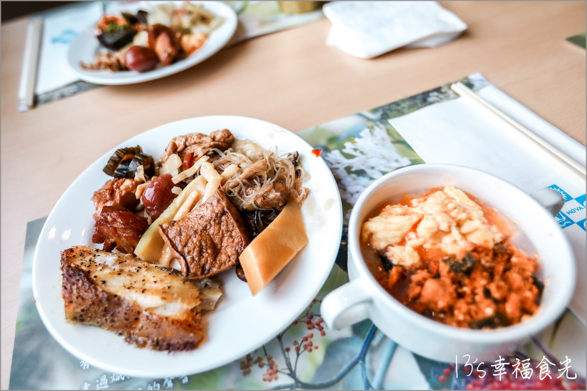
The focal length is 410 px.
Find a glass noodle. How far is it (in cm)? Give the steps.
Position in the image: (257, 173)
Opposite edges: (213, 163), (303, 180)
Apparent size = √((303 − 213)² + (180 − 163)²) = 92 px
True size ≈ 7.1 cm
Depth = focal length × true size ÷ apparent size = 410 × 7.1 ÷ 92 = 31.6 cm
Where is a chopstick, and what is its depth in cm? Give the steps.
Position in the image: (30, 64)
Opposite edges: (24, 111), (36, 17)
Apparent size = √((36 − 24)² + (111 − 17)²) = 95 px
True size ≈ 12.1 cm
Depth = focal length × true size ÷ apparent size = 410 × 12.1 ÷ 95 = 52.2 cm
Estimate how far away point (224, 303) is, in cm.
26.1
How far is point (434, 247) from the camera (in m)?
0.234
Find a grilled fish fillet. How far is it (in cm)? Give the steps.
Position in the image: (130, 299)
Opposite edges: (61, 269), (203, 333)
Apparent size = √((203 − 61)² + (333 − 269)²) = 156 px
True size ≈ 9.6 cm
Depth = focal length × true size ÷ apparent size = 410 × 9.6 ÷ 156 = 25.2 cm
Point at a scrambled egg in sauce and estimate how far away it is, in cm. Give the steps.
Position in the image: (430, 227)
Opposite edges: (362, 235), (495, 226)
Apparent size = √((495 − 362)² + (235 − 226)²) = 133 px
True size ≈ 7.7 cm
Depth = focal length × true size ÷ apparent size = 410 × 7.7 ÷ 133 = 23.7 cm
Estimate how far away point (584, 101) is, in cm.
36.0
